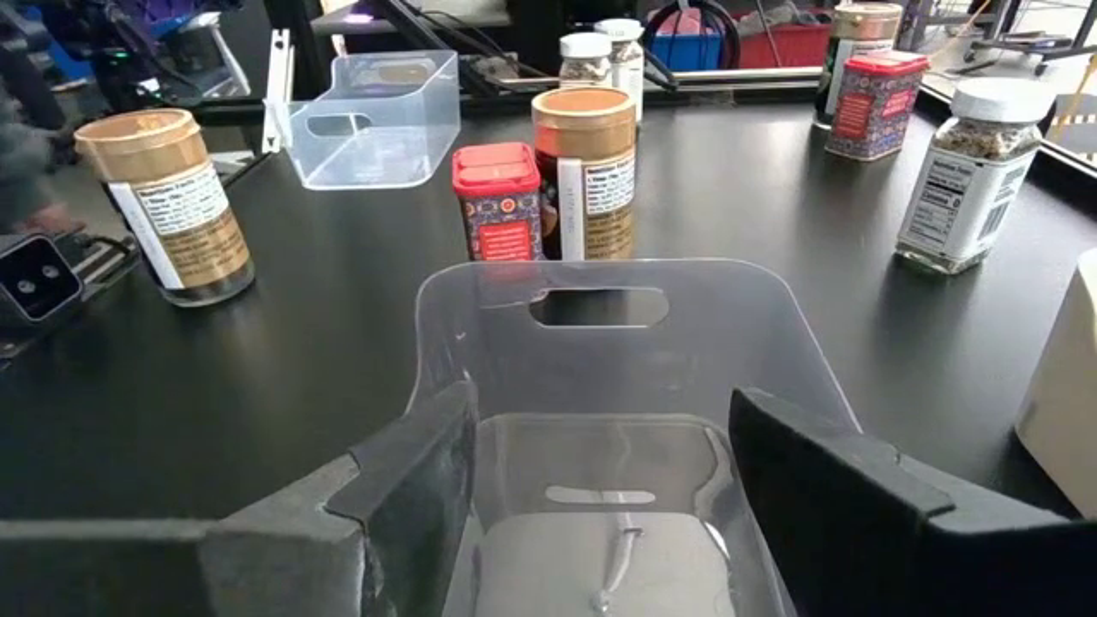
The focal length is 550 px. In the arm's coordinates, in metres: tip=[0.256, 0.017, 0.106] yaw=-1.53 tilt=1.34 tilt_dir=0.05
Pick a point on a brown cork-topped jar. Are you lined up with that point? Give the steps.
Brown cork-topped jar: at (585, 117)
Spot straight below the gripper: below the image
Error right in the image: about 0.005 m
Error up in the image: about 0.217 m
Image right, in the arm's axes = (cos(yaw), sin(yaw)) = (cos(-1.53), sin(-1.53)) = (0.041, -0.999)
Image up, in the arm's axes = (-sin(yaw), cos(yaw)) = (0.999, 0.041)
Move = error right * image right + error up * image up = 0.005 * (0.041, -0.999) + 0.217 * (0.999, 0.041) = (0.217, 0.004) m
Target = tip + move = (0.256, 0.017) + (0.217, 0.004) = (0.473, 0.021) m
Distance to move = sqrt(0.217^2 + 0.004^2) = 0.217 m
Lined up (within 0.02 m)? 0.217 >= 0.02, so no
